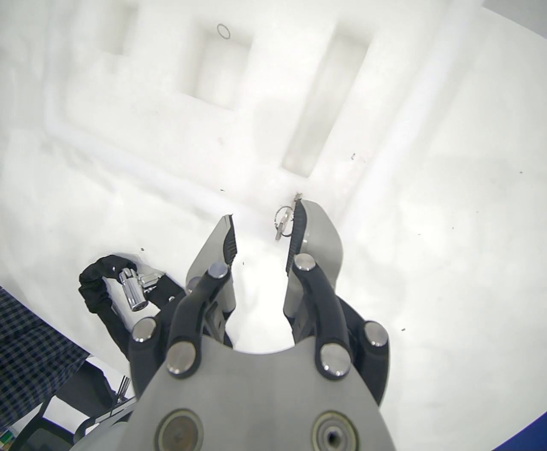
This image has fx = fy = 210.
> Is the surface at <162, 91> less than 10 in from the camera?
yes
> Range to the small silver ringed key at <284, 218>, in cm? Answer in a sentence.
From the viewpoint of this photo, the small silver ringed key at <284, 218> is 16.3 cm away.
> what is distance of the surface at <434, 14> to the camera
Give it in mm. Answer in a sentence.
The surface at <434, 14> lies at roughly 125 mm from the camera.
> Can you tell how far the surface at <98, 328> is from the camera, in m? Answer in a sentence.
Measured from the camera, the surface at <98, 328> is 0.328 m away.
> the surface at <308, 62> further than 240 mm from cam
no
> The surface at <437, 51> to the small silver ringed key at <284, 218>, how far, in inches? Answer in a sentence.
In the real scene, the surface at <437, 51> and the small silver ringed key at <284, 218> are separated by 6.6 in, point to point.
